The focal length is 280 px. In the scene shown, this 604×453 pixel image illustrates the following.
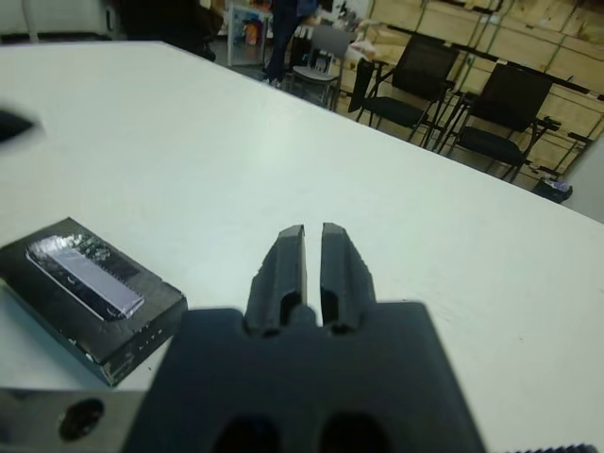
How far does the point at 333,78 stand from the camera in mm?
2224

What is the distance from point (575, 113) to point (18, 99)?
2521 mm

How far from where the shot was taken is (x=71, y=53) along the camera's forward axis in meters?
0.55

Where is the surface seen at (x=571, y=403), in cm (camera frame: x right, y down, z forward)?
(18.9, 11.8, 19.7)

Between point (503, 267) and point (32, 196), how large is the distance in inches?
18.37

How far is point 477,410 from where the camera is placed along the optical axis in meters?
0.18

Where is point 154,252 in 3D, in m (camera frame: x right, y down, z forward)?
(-0.126, 0.008, 0.224)

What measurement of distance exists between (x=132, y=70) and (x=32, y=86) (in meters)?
0.18

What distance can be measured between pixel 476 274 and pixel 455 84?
223.2 centimetres

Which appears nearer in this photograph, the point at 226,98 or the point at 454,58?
the point at 226,98

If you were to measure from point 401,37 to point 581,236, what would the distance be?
95.90 inches

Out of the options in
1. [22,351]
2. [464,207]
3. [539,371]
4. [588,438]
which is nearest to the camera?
[22,351]

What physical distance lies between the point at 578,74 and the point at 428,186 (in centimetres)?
211.6

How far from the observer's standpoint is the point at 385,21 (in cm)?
224.0

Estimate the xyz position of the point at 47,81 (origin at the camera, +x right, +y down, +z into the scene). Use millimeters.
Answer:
(-419, -255, 428)

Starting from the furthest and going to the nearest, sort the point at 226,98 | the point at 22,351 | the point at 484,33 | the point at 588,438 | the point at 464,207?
the point at 484,33, the point at 226,98, the point at 464,207, the point at 588,438, the point at 22,351

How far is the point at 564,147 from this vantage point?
1.79 metres

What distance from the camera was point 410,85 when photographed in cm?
207.8

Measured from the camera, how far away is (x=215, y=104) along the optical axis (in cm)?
49.7

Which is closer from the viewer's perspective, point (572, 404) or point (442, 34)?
point (572, 404)

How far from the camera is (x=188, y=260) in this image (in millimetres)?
224

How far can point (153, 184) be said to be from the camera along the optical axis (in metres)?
0.29

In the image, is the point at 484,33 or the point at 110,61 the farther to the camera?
the point at 484,33
